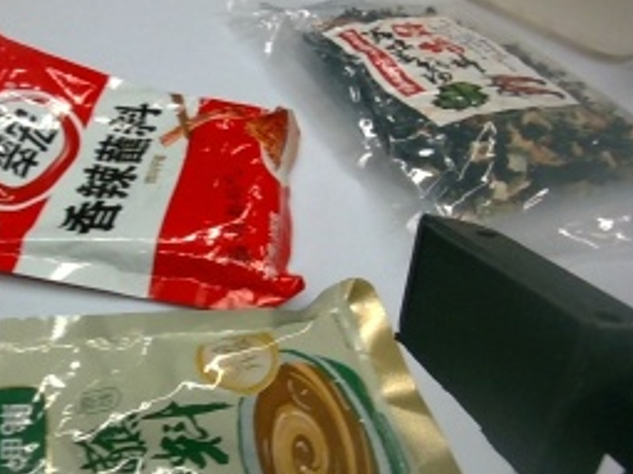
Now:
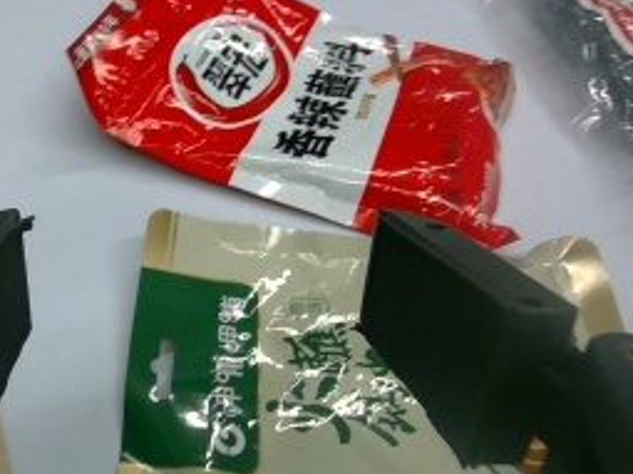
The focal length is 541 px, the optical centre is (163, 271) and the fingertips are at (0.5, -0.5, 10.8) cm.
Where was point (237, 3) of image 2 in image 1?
[20, 77]
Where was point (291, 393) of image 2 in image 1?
out of view
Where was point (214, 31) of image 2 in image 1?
out of view
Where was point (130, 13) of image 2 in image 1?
out of view
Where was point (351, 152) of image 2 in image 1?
[138, 220]
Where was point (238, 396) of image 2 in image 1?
out of view
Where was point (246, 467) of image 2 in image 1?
out of view
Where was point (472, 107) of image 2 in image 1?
[254, 159]
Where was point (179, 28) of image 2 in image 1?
out of view
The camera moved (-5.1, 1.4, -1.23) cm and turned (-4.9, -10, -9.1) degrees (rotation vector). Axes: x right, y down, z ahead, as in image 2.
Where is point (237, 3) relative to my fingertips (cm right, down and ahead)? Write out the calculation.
Match in image 1: (20, 77)
Lens distortion: small
Without the rotation = (20, 77) rotated by (4.9, 10, 9.1) degrees = (150, 16)
Shift in x = 150 − 237 = -87 px
Pixels from centre = 150 − 163 = -13 px
Depth = (focal length × move right − pixels from centre × move ahead) / shift = (541 × (-5.1) − (-13) × (-1.23)) / (-87) = (-2759.1 − 15.99) / (-87) = -2775.09 / (-87) = 31.9 cm
Right of the camera = (x − centre x) × depth / focal length = (237 − 163) × 31.9 / 541 = 4.4 cm
Down from the camera = (y − centre y) × depth / focal length = (3 − 271) × 31.9 / 541 = -15.8 cm
From the fingertips = (right, down, depth) − fingertips = (4.4, -15.8, 31.9) − (0.5, -0.5, 10.8) = (3.9, -15.3, 21.1) cm
Between the fingers? no
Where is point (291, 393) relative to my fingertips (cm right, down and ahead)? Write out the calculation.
Match in image 1: out of view, so can't triangulate
Estimated depth ≈ 19.4 cm
Right of the camera = (x − centre x) × depth / focal length = (291 − 163) × 19.4 / 541 = 4.6 cm
Down from the camera = (y − centre y) × depth / focal length = (393 − 271) × 19.4 / 541 = 4.4 cm
From the fingertips = (right, down, depth) − fingertips = (4.6, 4.4, 19.4) − (0.5, -0.5, 10.8) = (4.1, 4.9, 8.6) cm
Between the fingers? no
